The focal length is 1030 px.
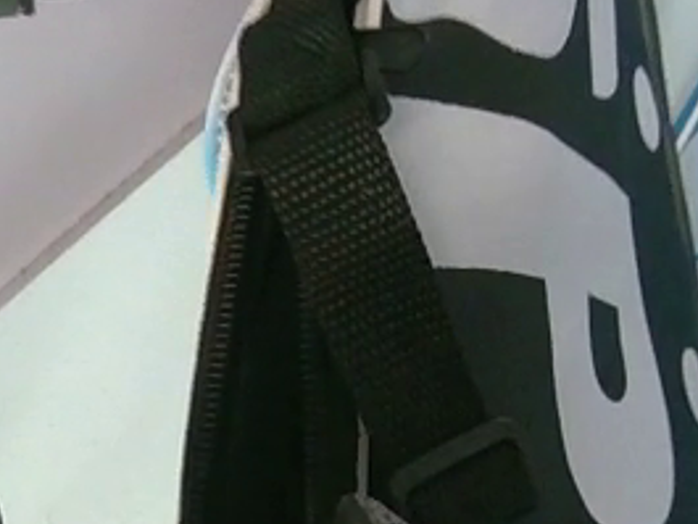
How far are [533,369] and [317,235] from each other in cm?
4.9

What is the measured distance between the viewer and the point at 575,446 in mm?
191

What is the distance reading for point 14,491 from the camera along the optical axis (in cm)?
45.0

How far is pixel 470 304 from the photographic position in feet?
0.577

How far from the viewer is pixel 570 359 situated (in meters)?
0.195

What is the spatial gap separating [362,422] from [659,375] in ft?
0.322

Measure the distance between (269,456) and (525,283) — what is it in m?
0.057

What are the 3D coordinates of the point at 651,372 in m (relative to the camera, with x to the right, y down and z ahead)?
(0.063, 0.024, 0.229)

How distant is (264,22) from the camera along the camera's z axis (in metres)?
0.182

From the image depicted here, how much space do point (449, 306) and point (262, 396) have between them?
0.034 m

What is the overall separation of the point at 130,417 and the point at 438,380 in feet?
1.026

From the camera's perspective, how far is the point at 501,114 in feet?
0.639

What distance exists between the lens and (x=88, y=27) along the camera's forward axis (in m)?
0.511

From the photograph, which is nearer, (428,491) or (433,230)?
(428,491)

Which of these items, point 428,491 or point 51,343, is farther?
point 51,343

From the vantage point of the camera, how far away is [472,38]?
0.196m

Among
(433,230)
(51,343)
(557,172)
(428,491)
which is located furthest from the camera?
(51,343)

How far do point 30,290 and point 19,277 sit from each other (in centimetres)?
6.6

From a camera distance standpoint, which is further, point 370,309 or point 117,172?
point 117,172

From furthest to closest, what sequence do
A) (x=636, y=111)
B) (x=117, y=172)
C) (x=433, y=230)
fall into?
(x=117, y=172) > (x=636, y=111) > (x=433, y=230)

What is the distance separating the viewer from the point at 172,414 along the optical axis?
0.439 m

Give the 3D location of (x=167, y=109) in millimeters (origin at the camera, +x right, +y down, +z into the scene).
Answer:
(-98, -82, 561)

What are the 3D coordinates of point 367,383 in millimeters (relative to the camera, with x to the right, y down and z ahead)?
(3, 18, 157)
